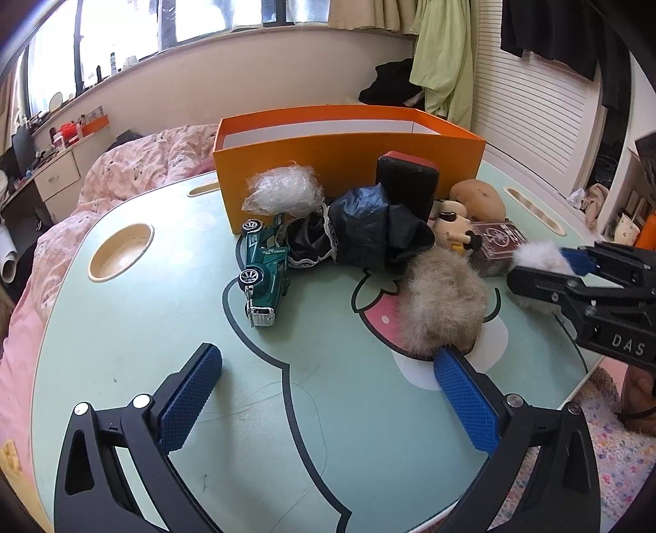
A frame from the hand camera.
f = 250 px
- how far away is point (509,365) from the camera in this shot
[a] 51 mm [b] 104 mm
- [b] 104 mm
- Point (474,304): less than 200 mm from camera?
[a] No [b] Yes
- [b] Yes
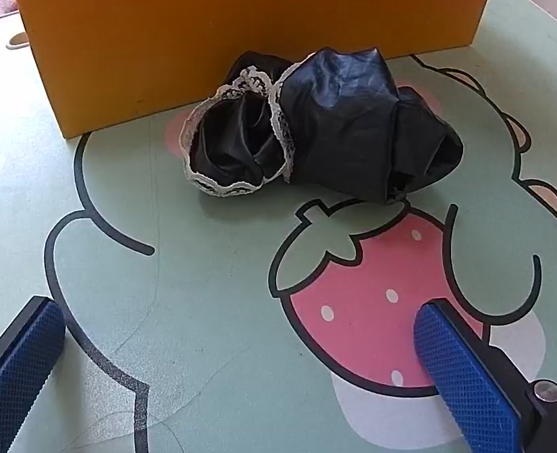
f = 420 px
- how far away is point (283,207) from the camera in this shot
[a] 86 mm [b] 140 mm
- [b] 140 mm
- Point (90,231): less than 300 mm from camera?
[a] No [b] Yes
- [b] Yes
